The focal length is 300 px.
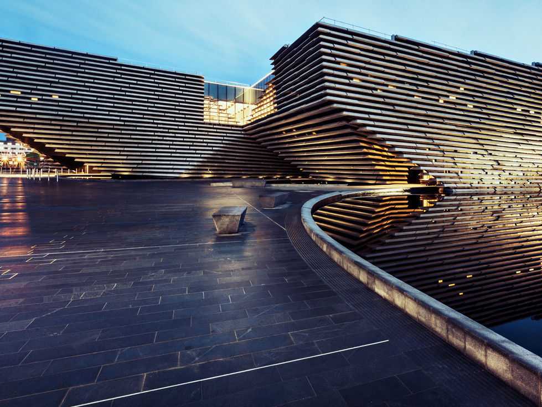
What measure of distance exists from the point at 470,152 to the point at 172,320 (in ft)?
129

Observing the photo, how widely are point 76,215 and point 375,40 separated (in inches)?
1209

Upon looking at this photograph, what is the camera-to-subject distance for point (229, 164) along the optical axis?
45.8 meters

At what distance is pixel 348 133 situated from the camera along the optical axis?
30745 millimetres

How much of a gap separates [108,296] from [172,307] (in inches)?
42.6

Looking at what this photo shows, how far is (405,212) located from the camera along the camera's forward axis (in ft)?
51.1

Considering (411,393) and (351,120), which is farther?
(351,120)

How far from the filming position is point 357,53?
29.7m

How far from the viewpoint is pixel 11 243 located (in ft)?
24.8

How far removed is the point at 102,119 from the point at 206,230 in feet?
121

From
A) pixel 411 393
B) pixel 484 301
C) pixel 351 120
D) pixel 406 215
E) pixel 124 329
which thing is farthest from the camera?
pixel 351 120

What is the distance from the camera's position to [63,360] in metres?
3.05

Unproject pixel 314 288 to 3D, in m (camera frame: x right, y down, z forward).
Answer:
(0.69, 1.30, 4.63)

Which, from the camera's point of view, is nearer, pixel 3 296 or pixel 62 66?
pixel 3 296

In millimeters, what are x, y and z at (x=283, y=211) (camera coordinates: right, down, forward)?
(617, 342, 12885)

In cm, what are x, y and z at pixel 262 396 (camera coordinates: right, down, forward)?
(-5, 149, 237)

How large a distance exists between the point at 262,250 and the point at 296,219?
3947 millimetres

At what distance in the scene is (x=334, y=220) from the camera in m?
13.3

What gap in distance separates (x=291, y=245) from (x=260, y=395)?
16.1 feet

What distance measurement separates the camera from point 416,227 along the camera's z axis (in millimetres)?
11651

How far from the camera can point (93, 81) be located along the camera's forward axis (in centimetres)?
3900

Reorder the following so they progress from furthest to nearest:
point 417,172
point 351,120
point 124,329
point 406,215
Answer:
point 417,172, point 351,120, point 406,215, point 124,329

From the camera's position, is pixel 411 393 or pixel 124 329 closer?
pixel 411 393
